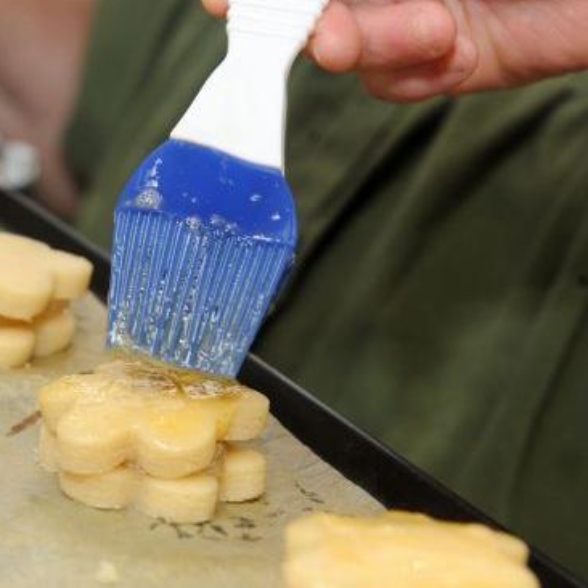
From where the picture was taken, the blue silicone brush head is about 20.7in away.
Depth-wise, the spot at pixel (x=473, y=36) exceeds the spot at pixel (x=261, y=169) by 4.6in.
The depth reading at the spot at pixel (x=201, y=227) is 20.7in.
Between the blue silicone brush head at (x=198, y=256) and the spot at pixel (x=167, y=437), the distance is 1.8in.
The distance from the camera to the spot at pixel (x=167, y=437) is 20.6in.
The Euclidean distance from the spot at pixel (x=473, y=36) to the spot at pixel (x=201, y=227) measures 6.0in.
